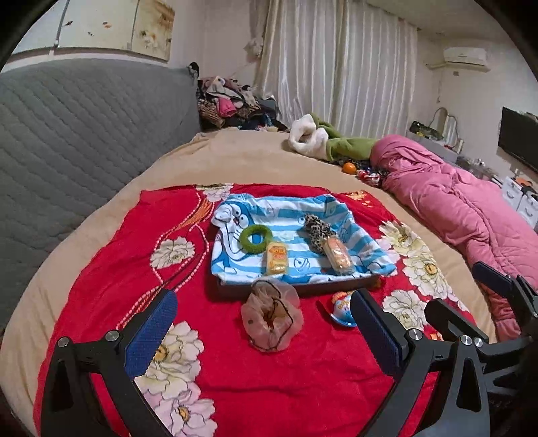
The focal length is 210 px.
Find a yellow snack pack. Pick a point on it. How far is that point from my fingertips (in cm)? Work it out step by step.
Where the fingertips would meet: pixel (265, 284), depth ≈ 13.1 cm
Yellow snack pack: pixel (277, 258), depth ≈ 37.9 cm
Forward = object depth − fingertip depth = 37.9 − 13.1 = 24.8 cm
Right of the fingertips ≈ 2.3 cm
Down from the fingertips ≈ 1.7 cm
Straight-line distance = √(forward² + right² + down²) = √(24.8² + 2.3² + 1.7²) = 25.0 cm
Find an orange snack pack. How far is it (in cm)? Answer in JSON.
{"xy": [339, 255], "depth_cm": 37.9}
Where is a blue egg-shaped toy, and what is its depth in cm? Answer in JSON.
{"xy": [342, 308], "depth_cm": 28.5}
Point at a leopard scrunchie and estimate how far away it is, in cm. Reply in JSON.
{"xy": [318, 230], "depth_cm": 44.1}
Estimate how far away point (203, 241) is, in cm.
43.9
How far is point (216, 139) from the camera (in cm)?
122.5
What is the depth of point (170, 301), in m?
0.101
